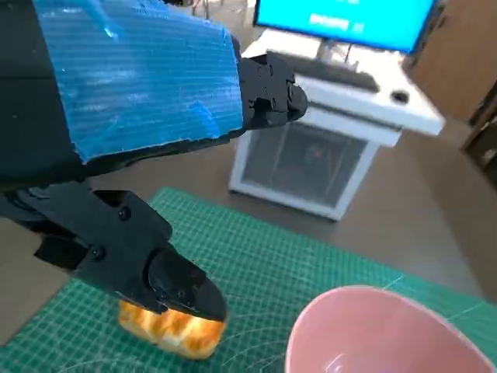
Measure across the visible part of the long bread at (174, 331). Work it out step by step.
True size: about 10.2 cm
Opposite edges: (119, 318), (218, 343)
Apparent size = sqrt((218 - 119)^2 + (343 - 318)^2) = 102 px
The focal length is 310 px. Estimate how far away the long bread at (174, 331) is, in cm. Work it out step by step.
Distance from the camera = focal length * true size / apparent size = 310 * 10.2 / 102 = 31.0 cm
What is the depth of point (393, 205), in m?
1.962
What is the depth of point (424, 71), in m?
2.949
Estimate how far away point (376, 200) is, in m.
1.971
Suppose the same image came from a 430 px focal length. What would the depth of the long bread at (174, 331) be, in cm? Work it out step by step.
Distance from the camera = focal length * true size / apparent size = 430 * 10.2 / 102 = 43.0 cm
